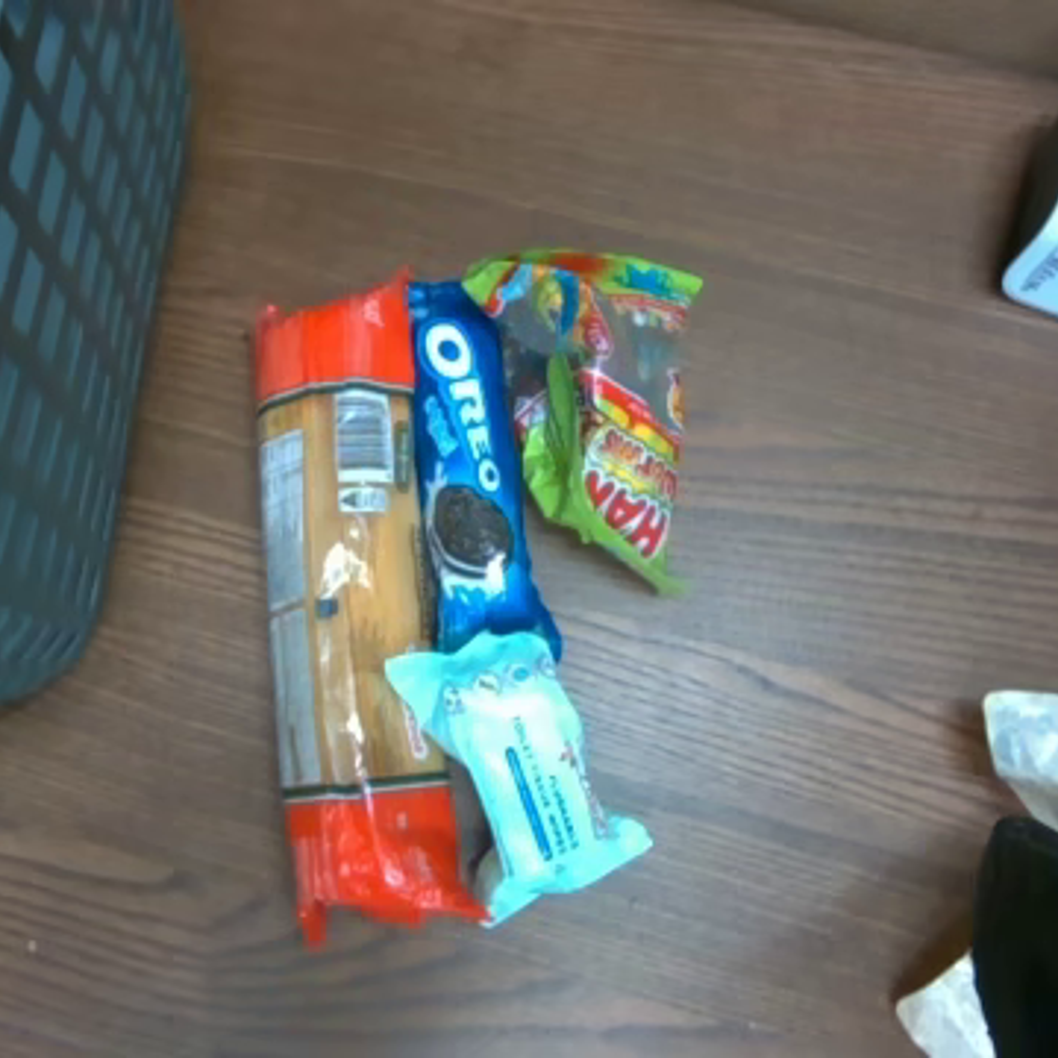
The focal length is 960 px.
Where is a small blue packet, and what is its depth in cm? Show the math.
Position in the image: (465, 451)
Opposite edges: (453, 285), (498, 631)
Size in the image = √((498 − 453)² + (631 − 285)²) = 349 px
True size ≈ 17.1 cm
Distance from the camera = focal length × true size ÷ size in the image = 960 × 17.1 ÷ 349 = 47.0 cm
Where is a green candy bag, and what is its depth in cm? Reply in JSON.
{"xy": [589, 310], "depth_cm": 43.3}
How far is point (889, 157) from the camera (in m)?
0.535
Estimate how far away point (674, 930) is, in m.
0.431
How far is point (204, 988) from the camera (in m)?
0.422
